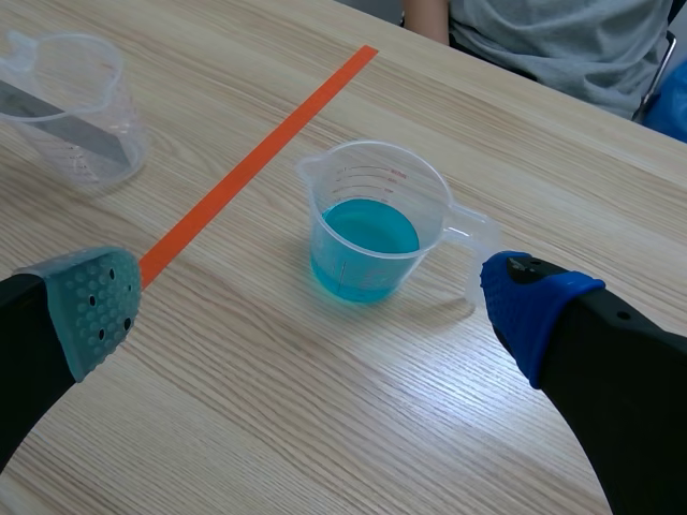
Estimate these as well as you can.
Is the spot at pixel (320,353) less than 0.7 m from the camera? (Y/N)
Y
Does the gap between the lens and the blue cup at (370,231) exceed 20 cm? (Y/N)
Y
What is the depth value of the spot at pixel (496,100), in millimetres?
Roughly 463 mm.
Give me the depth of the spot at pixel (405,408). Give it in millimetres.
Close to 280 mm.
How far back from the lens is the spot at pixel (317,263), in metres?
0.297 m from the camera.
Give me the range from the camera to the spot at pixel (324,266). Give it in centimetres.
Estimated at 28.7 cm.
